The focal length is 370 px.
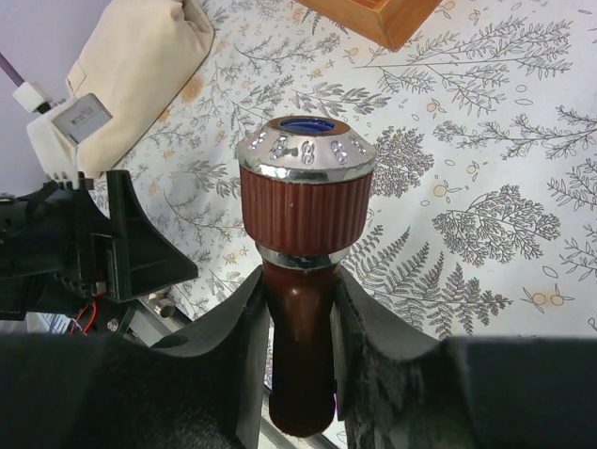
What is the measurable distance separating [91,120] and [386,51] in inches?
10.07

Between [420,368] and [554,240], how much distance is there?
0.755ft

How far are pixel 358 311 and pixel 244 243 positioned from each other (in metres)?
0.269

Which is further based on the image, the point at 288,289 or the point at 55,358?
the point at 288,289

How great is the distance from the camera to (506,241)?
9.28 inches

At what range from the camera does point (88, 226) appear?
27.7 centimetres

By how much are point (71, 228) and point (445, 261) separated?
0.273 metres

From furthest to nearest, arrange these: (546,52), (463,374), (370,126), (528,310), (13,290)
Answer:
(13,290) → (370,126) → (546,52) → (528,310) → (463,374)

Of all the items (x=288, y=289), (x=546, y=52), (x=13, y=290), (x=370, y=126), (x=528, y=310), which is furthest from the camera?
(x=13, y=290)

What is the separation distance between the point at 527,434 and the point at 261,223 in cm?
7.6

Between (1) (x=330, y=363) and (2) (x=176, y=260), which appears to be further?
(2) (x=176, y=260)

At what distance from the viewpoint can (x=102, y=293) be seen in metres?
0.289

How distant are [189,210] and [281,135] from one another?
13.36 inches

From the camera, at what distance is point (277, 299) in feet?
0.368

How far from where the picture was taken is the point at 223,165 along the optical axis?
0.403 meters

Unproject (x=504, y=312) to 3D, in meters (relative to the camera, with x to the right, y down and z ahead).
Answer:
(0.128, 0.055, 0.225)

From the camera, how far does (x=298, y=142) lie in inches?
3.53

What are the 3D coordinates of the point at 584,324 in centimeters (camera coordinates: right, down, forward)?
(16.1, 5.6, 20.2)

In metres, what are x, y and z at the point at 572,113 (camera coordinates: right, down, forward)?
(0.179, -0.072, 0.236)

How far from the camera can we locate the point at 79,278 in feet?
0.905

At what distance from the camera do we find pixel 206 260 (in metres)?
0.376

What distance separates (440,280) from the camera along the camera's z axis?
0.250 meters

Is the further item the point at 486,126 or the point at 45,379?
the point at 486,126
